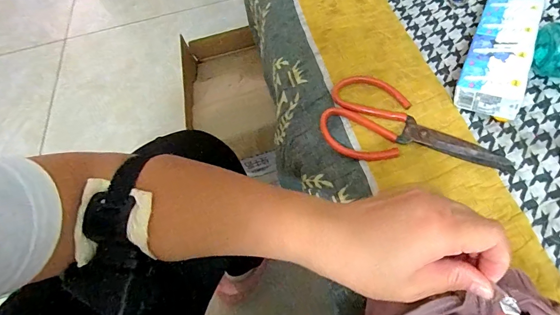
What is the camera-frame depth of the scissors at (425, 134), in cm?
42.1
